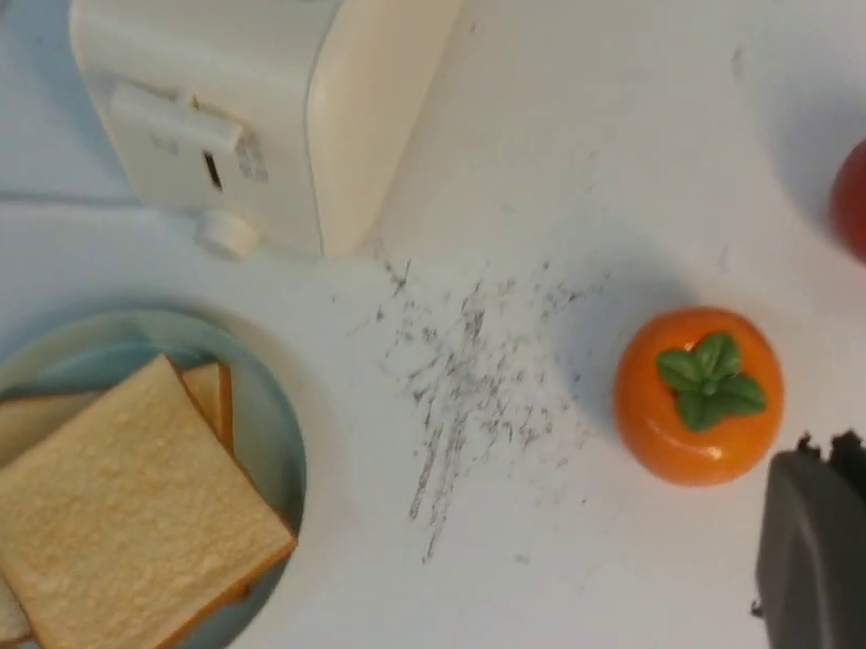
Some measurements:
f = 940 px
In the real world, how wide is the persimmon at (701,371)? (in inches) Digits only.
3.1
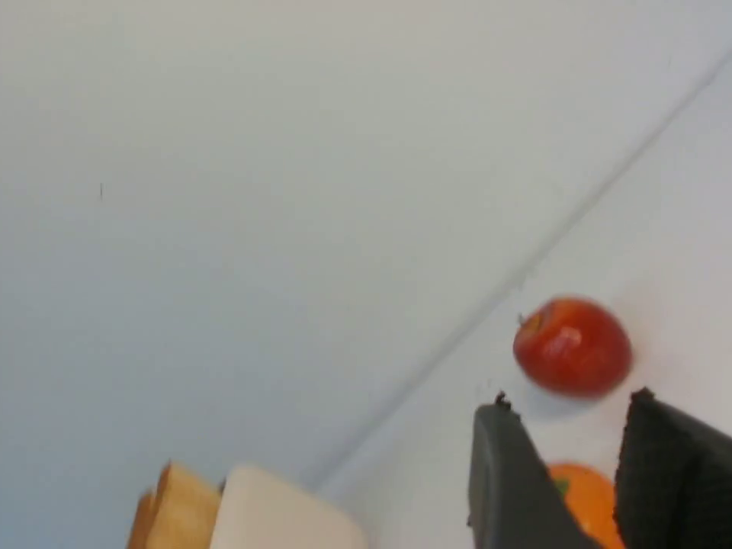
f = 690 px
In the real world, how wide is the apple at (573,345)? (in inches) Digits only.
2.9
